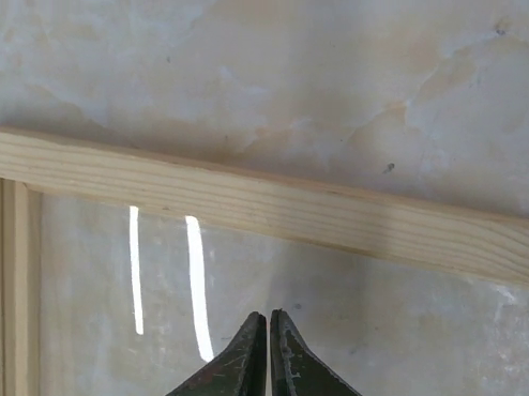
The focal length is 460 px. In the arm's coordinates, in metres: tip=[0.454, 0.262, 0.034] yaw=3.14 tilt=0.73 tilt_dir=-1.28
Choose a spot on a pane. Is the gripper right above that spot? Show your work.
Pane: pixel (446, 344)
Spot straight below the gripper: (277, 310)
Error right in the image ≈ 0.056 m
Error up in the image ≈ -0.007 m
Image right, in the arm's axes = (cos(yaw), sin(yaw)) = (cos(3.14), sin(3.14)) = (-1.000, 0.002)
Image up, in the arm's axes = (-sin(yaw), cos(yaw)) = (-0.002, -1.000)
Move = error right · image right + error up · image up = 0.056 · (-1.000, 0.002) + (-0.007) · (-0.002, -1.000) = (-0.056, 0.007) m
Goal = tip + move = (0.454, 0.262) + (-0.056, 0.007) = (0.398, 0.269) m
Distance to move = √((-0.056)² + 0.007²) = 0.056 m
Lined up (within 0.02 m)? 0.056 ≥ 0.02, so no
